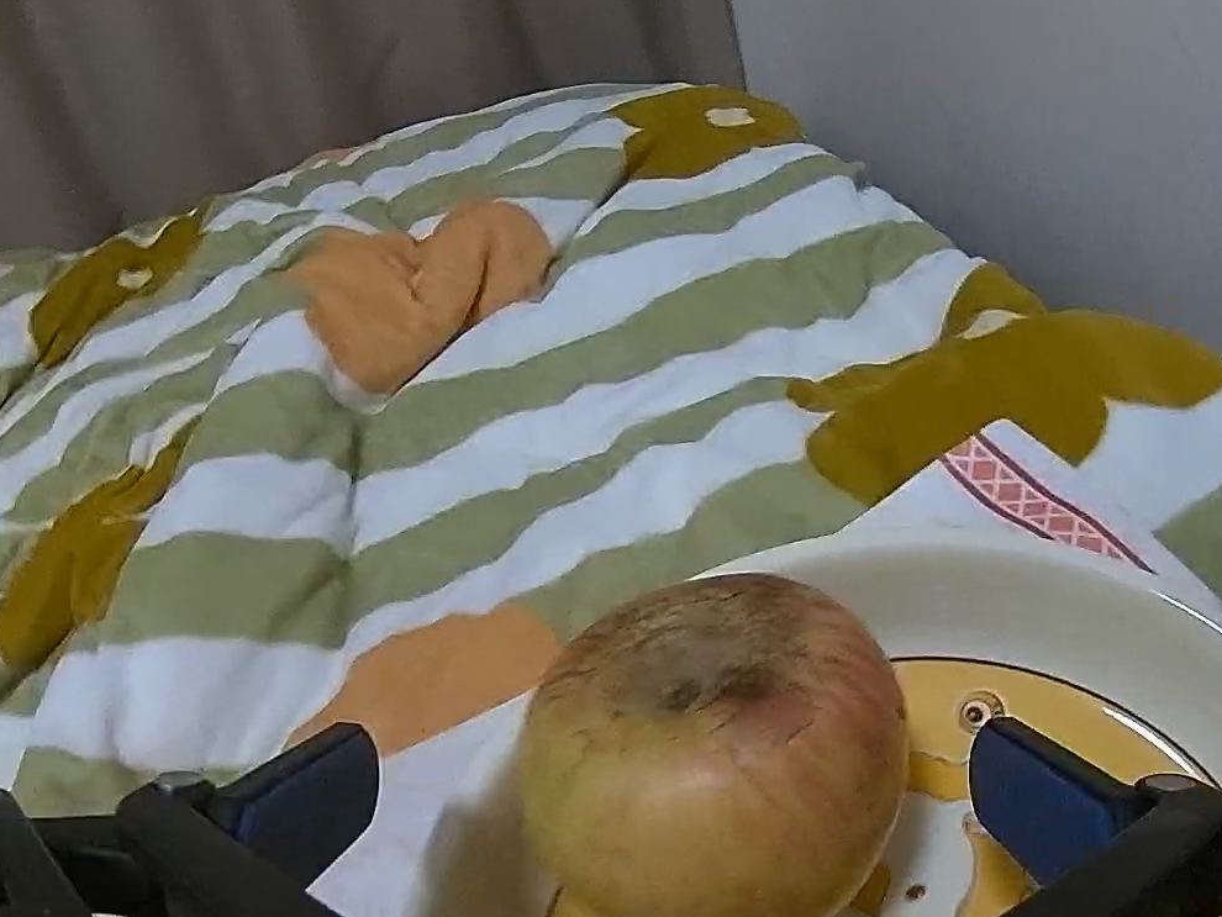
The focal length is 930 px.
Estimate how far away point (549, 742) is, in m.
0.155
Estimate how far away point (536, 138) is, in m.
0.913
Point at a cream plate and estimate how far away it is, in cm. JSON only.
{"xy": [1142, 612], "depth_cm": 19.2}
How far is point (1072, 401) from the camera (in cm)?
40.6
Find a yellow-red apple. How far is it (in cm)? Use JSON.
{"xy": [712, 763], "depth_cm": 14.1}
